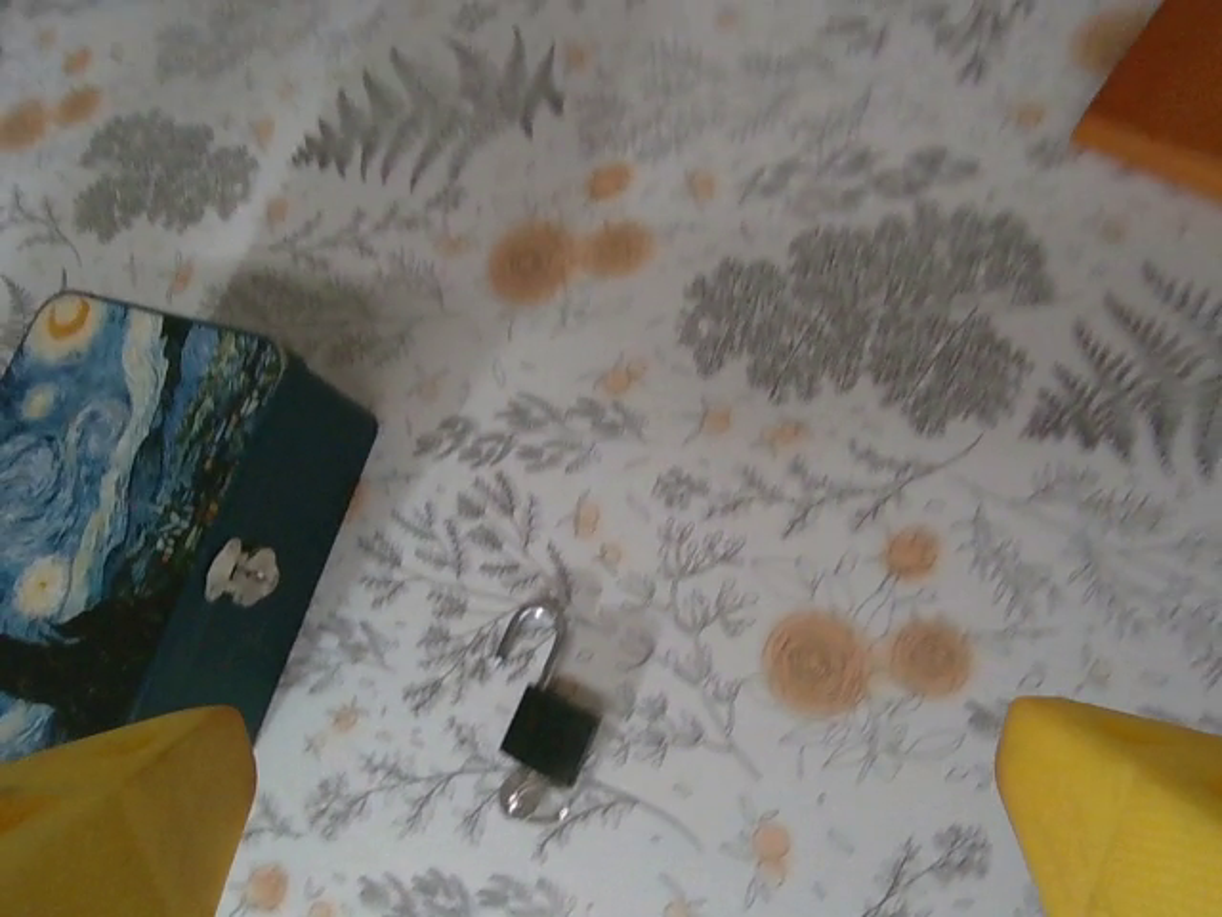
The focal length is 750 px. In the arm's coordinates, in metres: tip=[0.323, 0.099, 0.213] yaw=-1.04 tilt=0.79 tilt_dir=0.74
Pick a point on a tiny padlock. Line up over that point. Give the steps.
Tiny padlock: pixel (548, 736)
Going straight down, the gripper lands at: (731, 719)
Offset right in the picture ≈ -0.069 m
Offset up in the picture ≈ -0.005 m
Picture right, in the arm's axes = (cos(yaw), sin(yaw)) = (cos(-1.04), sin(-1.04)) = (0.506, -0.862)
Picture up, in the arm's axes = (-sin(yaw), cos(yaw)) = (0.862, 0.506)
Move = offset right * picture right + offset up * picture up = -0.069 * (0.506, -0.862) + (-0.005) * (0.862, 0.506) = (-0.039, 0.057) m
New position = tip + move = (0.323, 0.099) + (-0.039, 0.057) = (0.284, 0.156) m
Distance to move = sqrt((-0.039)^2 + 0.057^2) = 0.069 m
Lined up before the move (within 0.02 m)? 0.069 >= 0.02, so no
